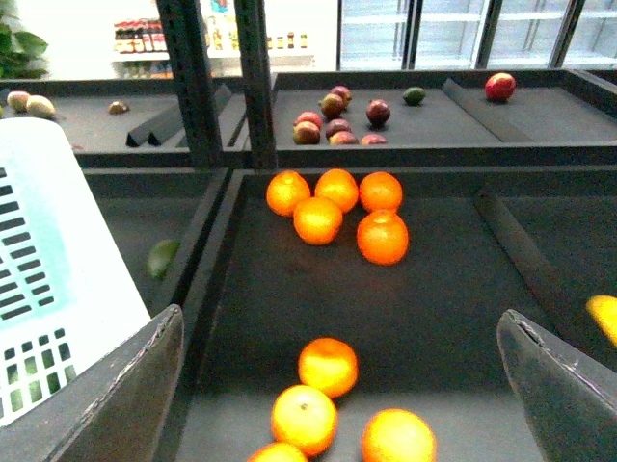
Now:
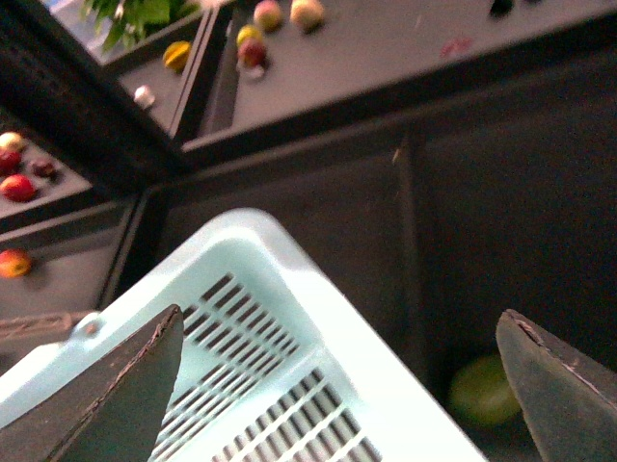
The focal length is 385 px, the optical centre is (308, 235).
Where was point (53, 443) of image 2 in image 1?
on the gripper
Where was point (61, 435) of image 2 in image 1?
on the gripper
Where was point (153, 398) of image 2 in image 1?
on the gripper
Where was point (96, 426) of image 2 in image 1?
on the gripper
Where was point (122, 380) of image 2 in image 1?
on the gripper
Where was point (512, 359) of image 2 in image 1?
on the gripper
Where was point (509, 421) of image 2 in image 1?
on the gripper
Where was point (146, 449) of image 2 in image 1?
on the gripper
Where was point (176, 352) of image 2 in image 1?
on the gripper
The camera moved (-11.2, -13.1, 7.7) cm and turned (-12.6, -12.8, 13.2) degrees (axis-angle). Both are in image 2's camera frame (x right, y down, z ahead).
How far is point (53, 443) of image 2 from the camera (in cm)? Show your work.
Same point in image 1: it moves with the camera, so can't triangulate
Depth ≈ 5.9 cm
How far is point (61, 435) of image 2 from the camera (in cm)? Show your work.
Same point in image 1: it moves with the camera, so can't triangulate
Depth ≈ 6.0 cm
